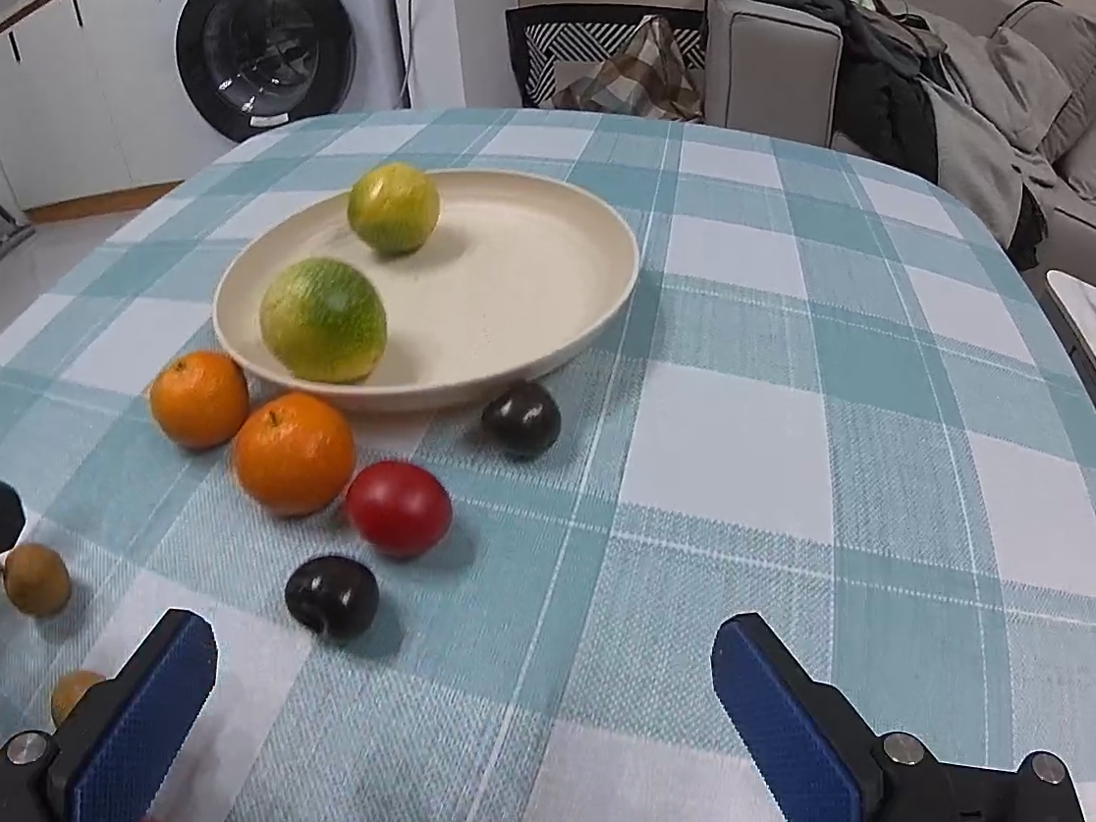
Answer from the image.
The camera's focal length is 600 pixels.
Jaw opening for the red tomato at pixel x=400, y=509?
I'd say 3.1 centimeters.
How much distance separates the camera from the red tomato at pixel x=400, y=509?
Somewhere near 17.2 centimeters.
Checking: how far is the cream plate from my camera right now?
About 29.0 centimeters.
